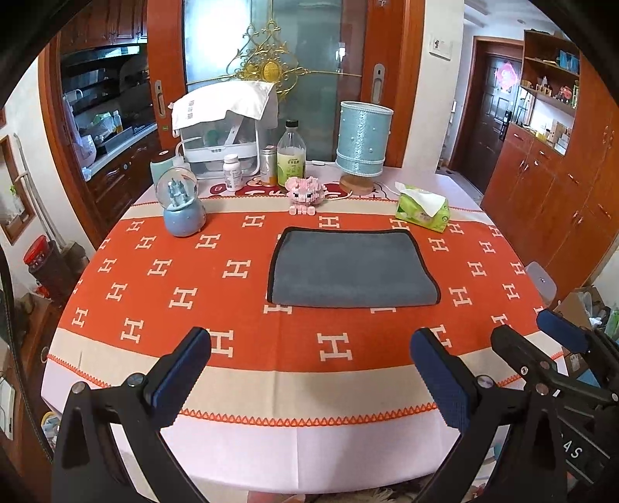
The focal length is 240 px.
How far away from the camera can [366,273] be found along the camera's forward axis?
1.387 ft

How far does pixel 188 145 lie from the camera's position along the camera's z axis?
60.6cm

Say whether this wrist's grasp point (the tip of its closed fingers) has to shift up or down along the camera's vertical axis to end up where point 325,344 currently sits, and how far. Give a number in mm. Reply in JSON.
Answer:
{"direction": "down", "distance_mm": 87}

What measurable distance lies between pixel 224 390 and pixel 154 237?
0.41 meters

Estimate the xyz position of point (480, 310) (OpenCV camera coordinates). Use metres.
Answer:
(0.344, 0.095, 0.377)

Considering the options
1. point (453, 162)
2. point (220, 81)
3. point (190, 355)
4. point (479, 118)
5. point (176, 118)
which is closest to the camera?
point (190, 355)

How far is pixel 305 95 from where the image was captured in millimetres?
670

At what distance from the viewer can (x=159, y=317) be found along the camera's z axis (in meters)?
0.35

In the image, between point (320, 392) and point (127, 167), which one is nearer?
point (320, 392)

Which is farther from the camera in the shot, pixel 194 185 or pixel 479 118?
pixel 479 118

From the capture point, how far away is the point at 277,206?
587mm

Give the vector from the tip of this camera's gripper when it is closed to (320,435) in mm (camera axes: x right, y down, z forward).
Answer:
(17, 186, 115)

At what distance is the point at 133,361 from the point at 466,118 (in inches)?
148.28

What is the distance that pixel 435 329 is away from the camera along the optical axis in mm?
355

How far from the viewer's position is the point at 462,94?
2.10 metres

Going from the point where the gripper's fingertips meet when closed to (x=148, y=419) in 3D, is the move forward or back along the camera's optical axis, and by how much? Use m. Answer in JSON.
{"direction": "back", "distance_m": 0.081}

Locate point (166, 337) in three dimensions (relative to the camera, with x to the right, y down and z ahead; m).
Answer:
(-0.232, 0.123, 0.327)

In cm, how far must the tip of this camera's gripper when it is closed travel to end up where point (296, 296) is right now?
24.5

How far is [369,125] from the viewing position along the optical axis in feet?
1.61

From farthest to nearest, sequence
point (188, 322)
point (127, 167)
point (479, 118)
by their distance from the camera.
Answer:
point (479, 118) > point (127, 167) > point (188, 322)

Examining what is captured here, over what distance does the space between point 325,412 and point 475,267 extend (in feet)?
1.49

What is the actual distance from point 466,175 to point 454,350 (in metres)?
3.37

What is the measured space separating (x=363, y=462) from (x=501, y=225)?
7.666ft

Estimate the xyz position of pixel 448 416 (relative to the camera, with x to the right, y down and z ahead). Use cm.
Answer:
(5.5, 6.0, 6.6)

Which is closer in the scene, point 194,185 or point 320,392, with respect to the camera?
point 320,392

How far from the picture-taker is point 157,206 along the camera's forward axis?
592mm

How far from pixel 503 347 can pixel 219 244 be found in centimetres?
49.8
